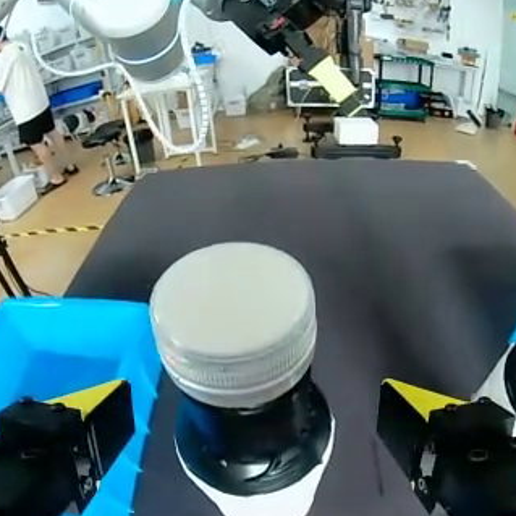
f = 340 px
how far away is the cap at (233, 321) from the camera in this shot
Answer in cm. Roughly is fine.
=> 7 cm
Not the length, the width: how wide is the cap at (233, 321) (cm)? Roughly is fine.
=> 4 cm
